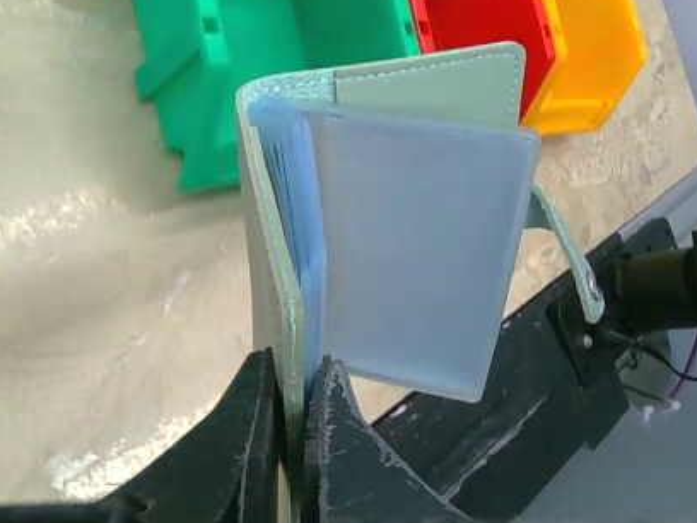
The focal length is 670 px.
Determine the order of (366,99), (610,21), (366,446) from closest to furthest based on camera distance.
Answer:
(366,446) → (366,99) → (610,21)

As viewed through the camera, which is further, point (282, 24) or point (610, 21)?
point (610, 21)

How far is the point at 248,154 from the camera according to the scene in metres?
0.148

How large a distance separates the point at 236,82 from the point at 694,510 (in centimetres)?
52.4

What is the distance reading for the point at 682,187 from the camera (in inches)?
26.00

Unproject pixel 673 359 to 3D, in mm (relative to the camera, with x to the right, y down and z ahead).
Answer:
(287, 87, 592)

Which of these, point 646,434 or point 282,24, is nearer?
point 282,24

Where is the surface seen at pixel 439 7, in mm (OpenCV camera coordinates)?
(63, -174, 455)

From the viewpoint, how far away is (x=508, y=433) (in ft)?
1.464

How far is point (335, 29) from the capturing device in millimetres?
363

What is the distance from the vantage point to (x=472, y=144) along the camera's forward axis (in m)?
0.180

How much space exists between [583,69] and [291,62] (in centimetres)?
25.4

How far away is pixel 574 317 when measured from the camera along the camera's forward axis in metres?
0.503

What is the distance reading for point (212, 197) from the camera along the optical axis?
339mm

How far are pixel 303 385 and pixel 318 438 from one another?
1.00 inches

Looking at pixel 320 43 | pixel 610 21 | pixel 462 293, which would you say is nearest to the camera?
pixel 462 293

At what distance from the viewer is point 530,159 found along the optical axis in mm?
185

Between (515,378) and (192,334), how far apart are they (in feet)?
0.789

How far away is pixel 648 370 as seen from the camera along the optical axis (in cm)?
56.2

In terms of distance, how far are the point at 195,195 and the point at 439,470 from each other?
221mm

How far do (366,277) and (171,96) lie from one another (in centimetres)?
15.8

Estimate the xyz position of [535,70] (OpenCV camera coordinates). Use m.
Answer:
(0.116, -0.119, 0.415)

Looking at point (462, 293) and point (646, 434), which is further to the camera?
point (646, 434)
